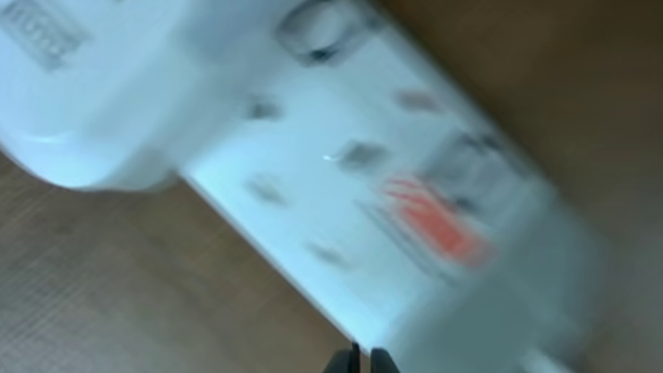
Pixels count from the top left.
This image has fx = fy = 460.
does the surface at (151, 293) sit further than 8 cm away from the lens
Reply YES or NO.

YES

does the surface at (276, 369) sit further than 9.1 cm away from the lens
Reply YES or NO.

YES

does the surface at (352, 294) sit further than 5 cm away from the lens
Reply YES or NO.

YES

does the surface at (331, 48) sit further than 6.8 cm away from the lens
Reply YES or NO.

YES

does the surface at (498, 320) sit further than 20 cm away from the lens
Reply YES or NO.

NO

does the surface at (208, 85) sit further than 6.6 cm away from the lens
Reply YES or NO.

YES

